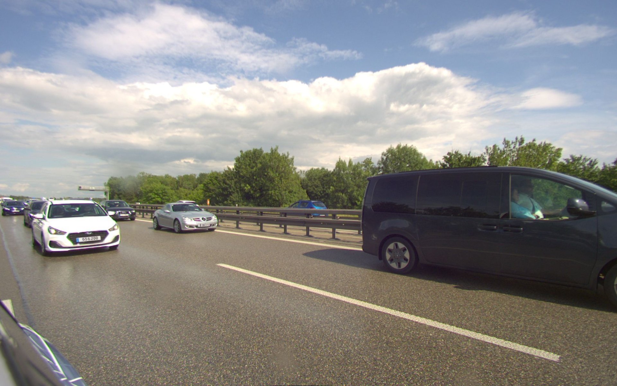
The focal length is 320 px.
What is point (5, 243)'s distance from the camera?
37.3 ft

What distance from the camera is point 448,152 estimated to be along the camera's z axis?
106ft

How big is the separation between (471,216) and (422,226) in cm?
85

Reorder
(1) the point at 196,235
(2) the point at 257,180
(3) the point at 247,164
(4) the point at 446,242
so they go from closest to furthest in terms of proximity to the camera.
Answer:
(4) the point at 446,242, (1) the point at 196,235, (2) the point at 257,180, (3) the point at 247,164

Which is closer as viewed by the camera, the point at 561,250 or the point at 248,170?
the point at 561,250

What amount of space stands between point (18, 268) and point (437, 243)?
8.68 m

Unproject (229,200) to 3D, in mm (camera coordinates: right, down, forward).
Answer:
(-14151, 1597, 61412)

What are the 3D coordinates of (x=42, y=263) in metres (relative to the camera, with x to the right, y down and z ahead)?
(-6.15, 1.64, 7.55)

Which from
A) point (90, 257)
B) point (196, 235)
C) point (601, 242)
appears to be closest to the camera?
point (601, 242)

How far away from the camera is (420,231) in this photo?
5.79 m

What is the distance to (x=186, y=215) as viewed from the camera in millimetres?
13916

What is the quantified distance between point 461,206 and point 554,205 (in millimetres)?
1256

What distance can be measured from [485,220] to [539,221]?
691mm

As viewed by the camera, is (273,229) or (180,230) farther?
(273,229)

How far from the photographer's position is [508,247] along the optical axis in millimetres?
4799

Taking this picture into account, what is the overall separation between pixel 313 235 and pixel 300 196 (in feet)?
159

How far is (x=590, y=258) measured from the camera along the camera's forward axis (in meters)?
4.17

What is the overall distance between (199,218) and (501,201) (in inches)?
474

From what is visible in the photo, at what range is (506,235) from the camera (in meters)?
4.84

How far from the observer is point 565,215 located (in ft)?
14.4

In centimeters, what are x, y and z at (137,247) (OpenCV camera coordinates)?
(-523, 170, 1009)

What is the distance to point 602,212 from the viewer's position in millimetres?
4151

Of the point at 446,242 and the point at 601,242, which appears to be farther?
the point at 446,242
